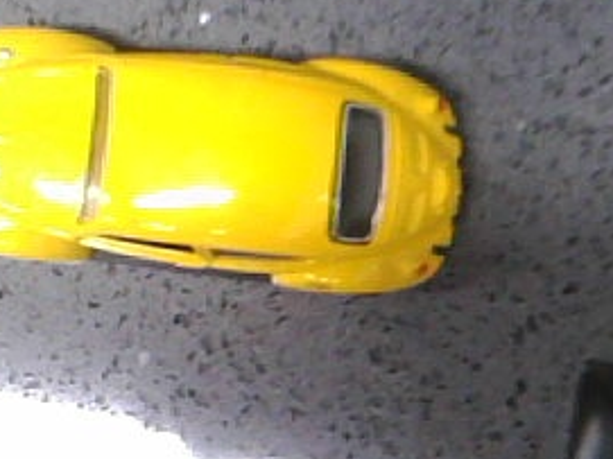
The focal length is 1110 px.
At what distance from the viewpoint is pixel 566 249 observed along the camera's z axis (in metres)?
0.236

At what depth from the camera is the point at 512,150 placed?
23.8cm

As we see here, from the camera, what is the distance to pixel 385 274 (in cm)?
21.9

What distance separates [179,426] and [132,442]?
1.1 cm

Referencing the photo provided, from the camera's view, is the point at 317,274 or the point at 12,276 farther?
the point at 12,276

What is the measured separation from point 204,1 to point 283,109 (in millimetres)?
51

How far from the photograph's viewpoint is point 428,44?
23.9cm

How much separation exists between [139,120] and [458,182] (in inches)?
2.66

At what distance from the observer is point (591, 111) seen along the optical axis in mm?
237

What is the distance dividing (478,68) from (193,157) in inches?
2.77

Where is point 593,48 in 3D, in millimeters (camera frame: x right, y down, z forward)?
(61, -38, 237)

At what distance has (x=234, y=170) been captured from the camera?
0.666ft

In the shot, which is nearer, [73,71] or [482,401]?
[73,71]

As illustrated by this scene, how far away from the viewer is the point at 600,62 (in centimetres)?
23.7

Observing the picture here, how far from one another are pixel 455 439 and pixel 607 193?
0.060 metres

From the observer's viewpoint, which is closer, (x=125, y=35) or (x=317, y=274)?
(x=317, y=274)

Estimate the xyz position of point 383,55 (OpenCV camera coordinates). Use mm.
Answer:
(17, -38, 240)

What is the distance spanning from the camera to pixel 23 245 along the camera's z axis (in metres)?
0.221

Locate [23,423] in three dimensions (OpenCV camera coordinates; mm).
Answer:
(-60, 41, 239)

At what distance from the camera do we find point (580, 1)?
0.238 metres

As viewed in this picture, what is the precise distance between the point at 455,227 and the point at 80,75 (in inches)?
3.33
